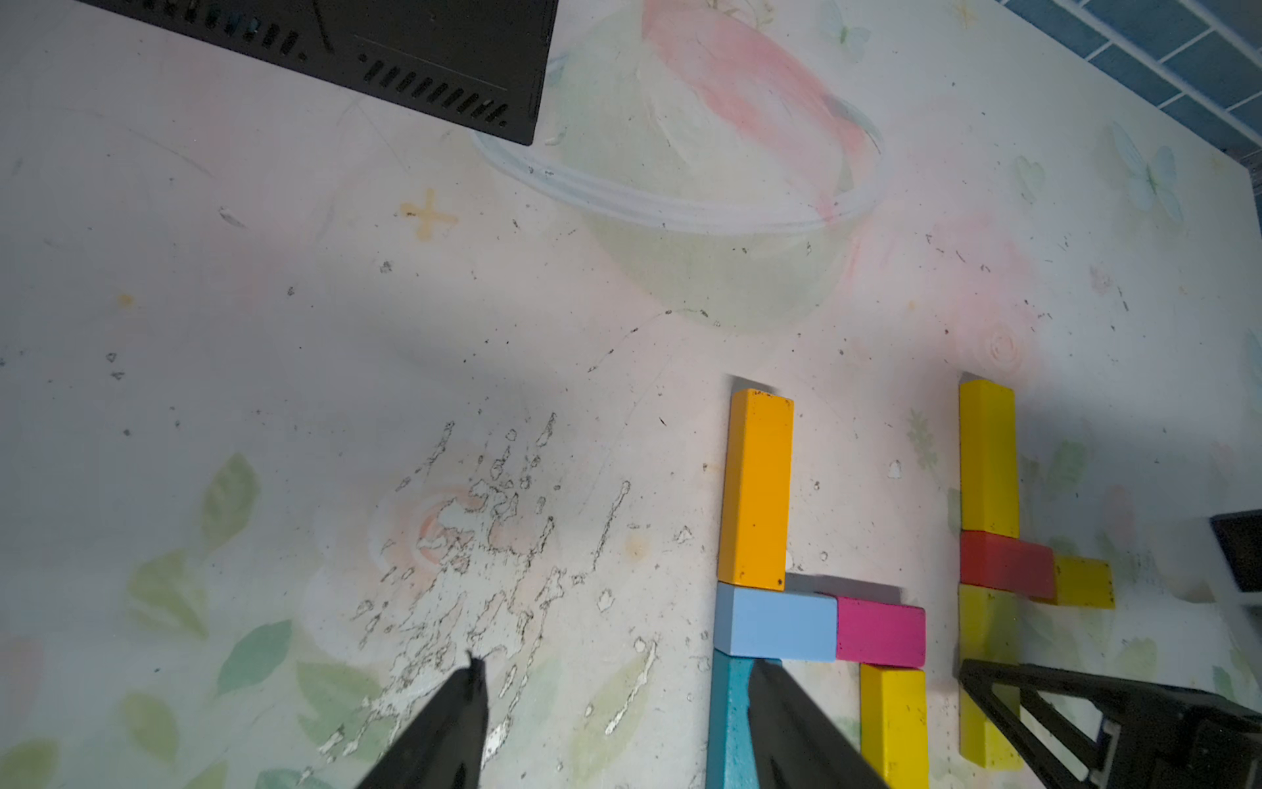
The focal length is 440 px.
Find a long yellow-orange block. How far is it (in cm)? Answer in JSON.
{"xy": [891, 688], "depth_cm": 22.4}
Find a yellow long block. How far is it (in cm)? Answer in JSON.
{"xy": [760, 429], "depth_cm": 21.9}
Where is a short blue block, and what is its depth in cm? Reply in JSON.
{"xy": [782, 626], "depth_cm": 20.8}
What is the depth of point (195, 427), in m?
0.16
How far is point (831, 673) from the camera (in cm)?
23.0
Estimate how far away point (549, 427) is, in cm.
20.2
